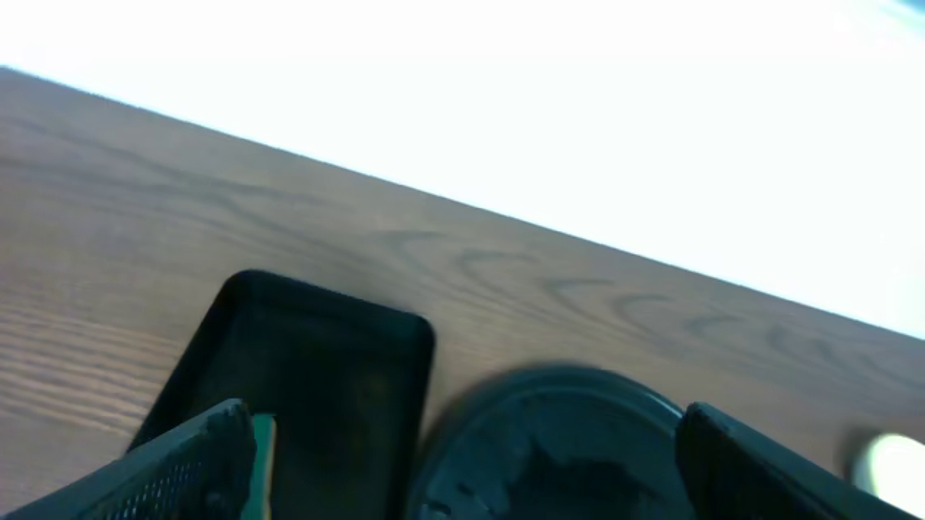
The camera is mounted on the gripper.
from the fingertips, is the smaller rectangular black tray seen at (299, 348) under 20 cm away No
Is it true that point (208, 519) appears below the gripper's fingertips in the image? Yes
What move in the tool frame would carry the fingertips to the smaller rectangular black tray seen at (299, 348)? Left: 14.9 cm / down: 18.3 cm / forward: 27.0 cm
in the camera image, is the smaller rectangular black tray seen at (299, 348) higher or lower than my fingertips Higher
